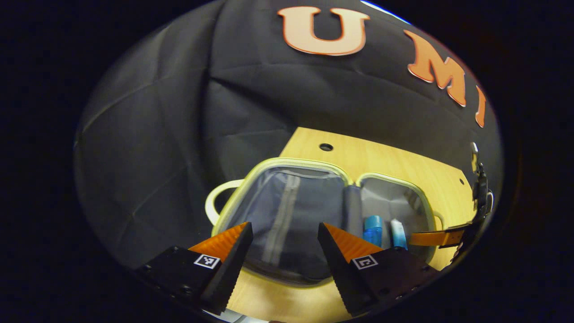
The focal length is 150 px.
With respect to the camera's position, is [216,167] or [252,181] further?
[216,167]

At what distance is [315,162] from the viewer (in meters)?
0.354

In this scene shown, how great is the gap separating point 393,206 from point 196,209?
844mm

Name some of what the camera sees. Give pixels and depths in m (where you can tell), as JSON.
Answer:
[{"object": "zipped mesh pocket", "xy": [287, 216]}, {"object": "bottle", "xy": [372, 226], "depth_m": 0.243}, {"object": "suitcase", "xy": [295, 165], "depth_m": 0.355}]

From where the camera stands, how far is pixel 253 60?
40.9cm

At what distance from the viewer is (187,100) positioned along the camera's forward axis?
422mm

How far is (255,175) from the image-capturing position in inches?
12.50

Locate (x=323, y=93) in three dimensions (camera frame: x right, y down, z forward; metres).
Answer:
(0.139, -0.307, 0.470)

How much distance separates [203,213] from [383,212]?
827 mm

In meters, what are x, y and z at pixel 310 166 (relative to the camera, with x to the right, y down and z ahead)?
(0.060, 0.005, 0.353)

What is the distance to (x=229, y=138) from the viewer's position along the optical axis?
0.658m

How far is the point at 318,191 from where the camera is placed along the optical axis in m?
0.321

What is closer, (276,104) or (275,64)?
(275,64)

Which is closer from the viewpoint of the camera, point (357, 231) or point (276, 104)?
point (357, 231)

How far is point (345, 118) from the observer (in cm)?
52.8

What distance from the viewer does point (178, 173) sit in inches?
19.51

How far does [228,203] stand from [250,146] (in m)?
0.512

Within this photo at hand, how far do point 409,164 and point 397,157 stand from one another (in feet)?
0.236
